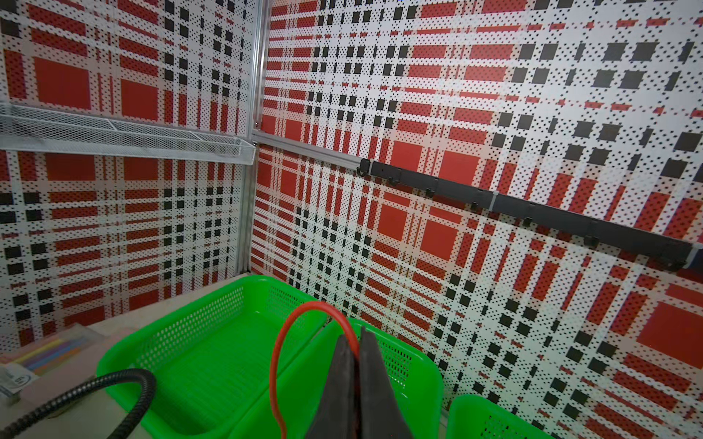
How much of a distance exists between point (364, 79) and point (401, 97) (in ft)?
0.351

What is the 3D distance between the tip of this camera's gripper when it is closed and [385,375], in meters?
0.025

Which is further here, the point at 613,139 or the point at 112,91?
the point at 112,91

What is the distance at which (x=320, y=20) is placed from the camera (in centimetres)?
63.1

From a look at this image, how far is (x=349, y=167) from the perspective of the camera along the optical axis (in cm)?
59.6

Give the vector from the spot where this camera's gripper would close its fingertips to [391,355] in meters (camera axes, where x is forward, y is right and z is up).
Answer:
(0.476, 0.083, -0.256)

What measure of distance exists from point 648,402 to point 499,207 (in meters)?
0.359

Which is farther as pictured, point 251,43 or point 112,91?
point 251,43

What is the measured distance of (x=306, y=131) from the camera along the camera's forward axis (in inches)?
27.62

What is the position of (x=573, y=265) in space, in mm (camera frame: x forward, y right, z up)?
(415, 368, -81)

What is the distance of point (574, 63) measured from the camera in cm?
38.0

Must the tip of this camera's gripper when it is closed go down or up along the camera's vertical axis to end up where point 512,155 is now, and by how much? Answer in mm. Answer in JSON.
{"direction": "up", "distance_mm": 149}

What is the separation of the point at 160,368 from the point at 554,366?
2.473 feet

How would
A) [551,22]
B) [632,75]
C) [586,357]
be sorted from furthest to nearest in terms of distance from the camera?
[586,357] > [551,22] > [632,75]

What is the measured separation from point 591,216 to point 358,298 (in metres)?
0.523

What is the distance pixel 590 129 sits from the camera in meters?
0.379

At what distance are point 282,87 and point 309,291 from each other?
23.37 inches

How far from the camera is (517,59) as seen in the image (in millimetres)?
419

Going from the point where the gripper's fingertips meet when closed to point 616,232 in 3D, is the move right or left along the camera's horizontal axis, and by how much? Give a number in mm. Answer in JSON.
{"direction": "right", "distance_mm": 373}

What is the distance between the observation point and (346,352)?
0.081m

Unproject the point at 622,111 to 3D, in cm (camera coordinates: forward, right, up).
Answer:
(35.8, 38.8, 14.1)

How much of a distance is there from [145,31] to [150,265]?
0.544 metres

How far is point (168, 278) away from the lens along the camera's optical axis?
735 mm

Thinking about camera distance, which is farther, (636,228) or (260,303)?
(260,303)

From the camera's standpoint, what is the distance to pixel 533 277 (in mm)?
451

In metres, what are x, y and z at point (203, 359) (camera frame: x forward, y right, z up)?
(0.534, -0.332, -0.295)

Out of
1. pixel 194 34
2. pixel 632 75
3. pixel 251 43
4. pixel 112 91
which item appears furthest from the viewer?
pixel 251 43
